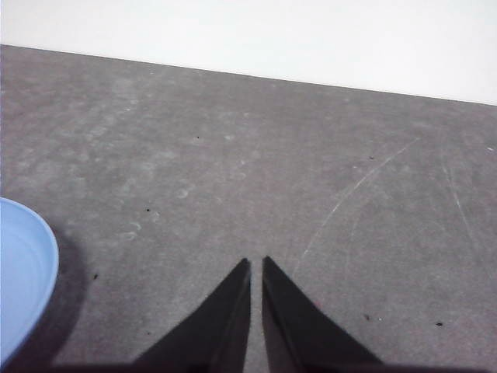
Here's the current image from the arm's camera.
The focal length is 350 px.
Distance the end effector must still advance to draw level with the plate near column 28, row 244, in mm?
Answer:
122
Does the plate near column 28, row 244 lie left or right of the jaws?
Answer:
left
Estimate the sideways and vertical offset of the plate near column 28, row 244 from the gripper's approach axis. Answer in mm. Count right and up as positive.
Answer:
-167, -62
